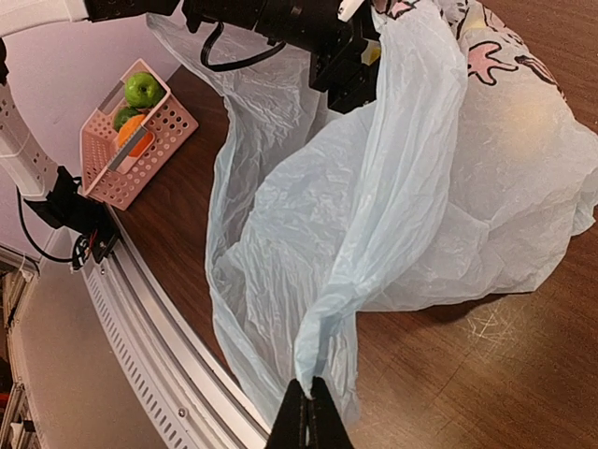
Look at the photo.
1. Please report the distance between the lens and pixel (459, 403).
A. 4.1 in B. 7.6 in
B.
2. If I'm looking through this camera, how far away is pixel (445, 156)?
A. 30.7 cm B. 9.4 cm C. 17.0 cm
B.
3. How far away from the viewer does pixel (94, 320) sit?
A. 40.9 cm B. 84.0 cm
A.
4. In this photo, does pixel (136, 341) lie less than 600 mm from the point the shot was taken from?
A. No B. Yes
B.
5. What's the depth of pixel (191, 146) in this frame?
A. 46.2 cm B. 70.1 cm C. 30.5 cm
A.
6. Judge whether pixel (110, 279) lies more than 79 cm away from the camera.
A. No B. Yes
A.
